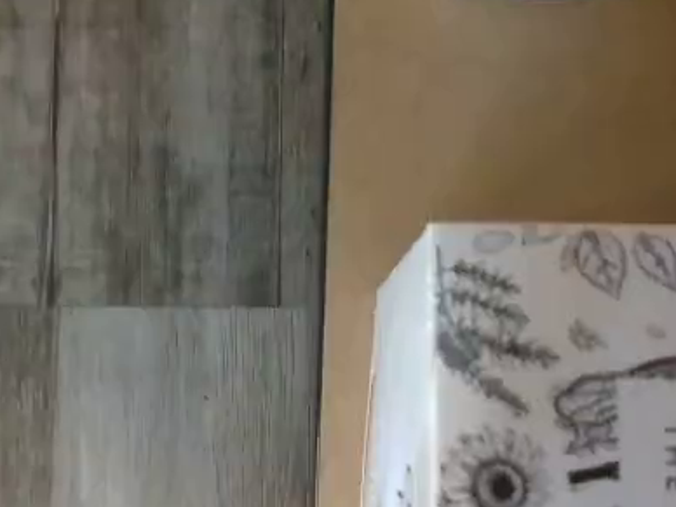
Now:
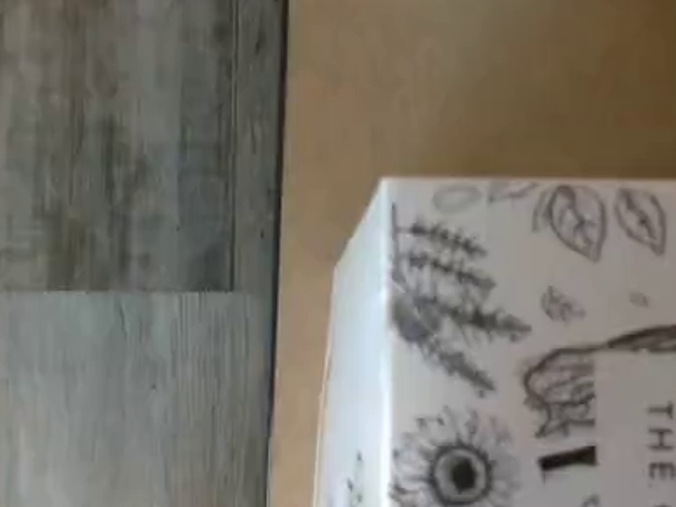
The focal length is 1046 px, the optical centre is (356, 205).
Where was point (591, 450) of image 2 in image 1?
[614, 465]
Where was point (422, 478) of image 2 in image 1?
[465, 489]
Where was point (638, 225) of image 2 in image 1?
[655, 266]
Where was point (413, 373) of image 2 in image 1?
[457, 397]
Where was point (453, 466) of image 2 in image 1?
[493, 478]
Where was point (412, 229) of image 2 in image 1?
[454, 268]
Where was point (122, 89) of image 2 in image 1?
[175, 116]
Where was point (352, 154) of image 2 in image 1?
[394, 179]
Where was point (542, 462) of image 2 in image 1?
[571, 476]
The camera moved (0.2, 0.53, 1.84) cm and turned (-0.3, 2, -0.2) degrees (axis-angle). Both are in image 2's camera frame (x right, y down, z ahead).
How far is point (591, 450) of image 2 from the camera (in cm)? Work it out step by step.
In image 1: (614, 465)
Lens distortion: small
With the camera's turn undone = (614, 465) rotated by (0.3, -2, 0.2) degrees = (574, 458)
Disparity in x = 574 - 591 = -17 px
Pixels from centre = 574 - 356 = 218 px
Depth = (focal length * move right - pixels from centre * move ahead) / disparity = (1046 * 0.2 - 218 * 1.84) / (-17) = (209.2 - 401.12) / (-17) = -191.92 / (-17) = 11.3 cm
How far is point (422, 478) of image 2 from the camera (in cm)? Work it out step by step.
In image 1: (465, 489)
Lens distortion: small
With the camera's turn undone = (465, 489) rotated by (0.3, -2, 0.2) degrees = (427, 483)
Disparity in x = 427 - 422 = 5 px, too small to triangulate
Depth: about 12.1 cm
